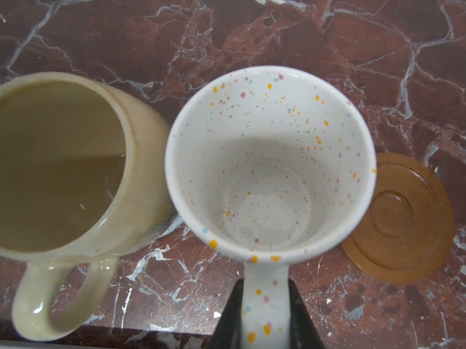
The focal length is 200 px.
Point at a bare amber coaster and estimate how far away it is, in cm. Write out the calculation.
Pixel: (404, 217)
Endpoints: (382, 280), (427, 168)
Span in the image = √((427 − 382)² + (280 − 168)²) = 121 px
Actual span ≈ 10.5 cm
Depth = focal length × actual span ÷ span in the image = 200 × 10.5 ÷ 121 = 17.4 cm
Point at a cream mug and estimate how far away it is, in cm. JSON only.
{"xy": [56, 163], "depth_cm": 13.2}
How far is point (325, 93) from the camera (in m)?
0.10
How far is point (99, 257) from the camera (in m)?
0.10
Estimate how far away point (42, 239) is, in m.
0.10
